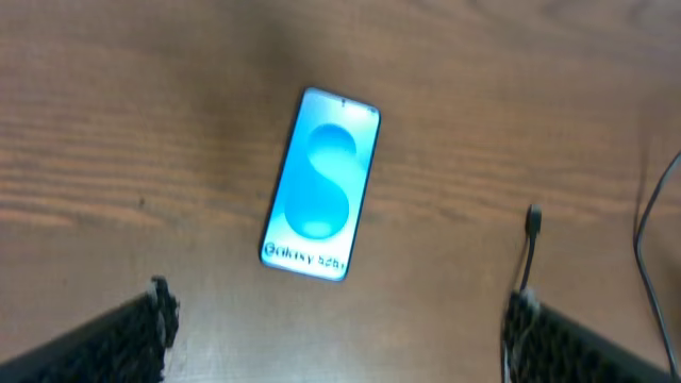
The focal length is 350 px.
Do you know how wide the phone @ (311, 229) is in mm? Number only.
74
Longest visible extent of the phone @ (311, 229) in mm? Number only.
157
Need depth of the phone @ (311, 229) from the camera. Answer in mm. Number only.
289
